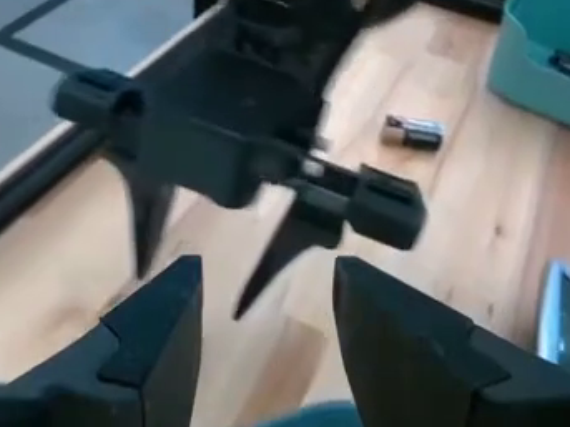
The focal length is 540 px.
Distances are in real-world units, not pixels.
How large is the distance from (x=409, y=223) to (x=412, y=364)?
0.537 feet

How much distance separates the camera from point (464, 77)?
0.55m

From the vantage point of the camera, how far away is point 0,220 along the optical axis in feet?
1.14

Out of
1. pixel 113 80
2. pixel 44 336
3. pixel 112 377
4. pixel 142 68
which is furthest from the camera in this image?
pixel 142 68

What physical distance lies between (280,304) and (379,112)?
230mm

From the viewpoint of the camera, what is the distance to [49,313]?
316mm

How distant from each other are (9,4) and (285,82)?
2312 mm

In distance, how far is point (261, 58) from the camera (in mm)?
224

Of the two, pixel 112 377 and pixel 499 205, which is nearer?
pixel 112 377

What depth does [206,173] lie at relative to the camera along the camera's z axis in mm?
195

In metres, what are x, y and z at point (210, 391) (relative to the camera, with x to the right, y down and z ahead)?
(-0.043, 0.100, 0.304)

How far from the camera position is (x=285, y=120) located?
19.4 cm

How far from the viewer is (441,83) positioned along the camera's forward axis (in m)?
0.54

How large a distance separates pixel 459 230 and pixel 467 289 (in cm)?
5.3

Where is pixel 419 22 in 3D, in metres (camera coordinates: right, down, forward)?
(0.150, -0.216, 0.617)

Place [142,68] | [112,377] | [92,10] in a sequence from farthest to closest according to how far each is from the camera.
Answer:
1. [92,10]
2. [142,68]
3. [112,377]

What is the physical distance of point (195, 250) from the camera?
14.41 inches

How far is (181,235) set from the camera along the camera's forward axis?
373 millimetres

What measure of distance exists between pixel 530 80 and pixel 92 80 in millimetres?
407

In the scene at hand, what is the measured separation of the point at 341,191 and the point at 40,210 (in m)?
0.23

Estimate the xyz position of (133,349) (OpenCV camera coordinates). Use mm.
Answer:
(-19, 17, 65)

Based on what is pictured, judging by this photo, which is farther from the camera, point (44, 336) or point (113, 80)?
point (44, 336)

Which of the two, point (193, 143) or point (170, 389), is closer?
point (170, 389)
